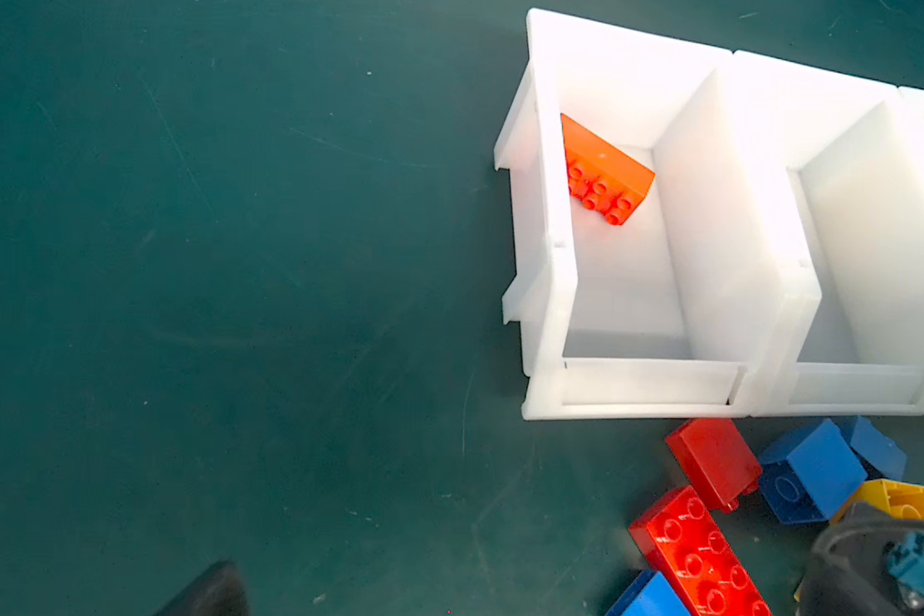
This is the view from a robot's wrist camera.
(1) Coming at the blue brick at (x=877, y=450) from the side opposite the gripper: is that from the right or left in the image?
Solution: Right
(2) Which way does the blue brick at (x=877, y=450) travel if it's shoved outward, away from the photo's middle, right or left?
Solution: Right
(3) Scanning the camera image from right to left, does the long red lego at (x=677, y=536) show up earlier than the gripper?
Solution: Yes
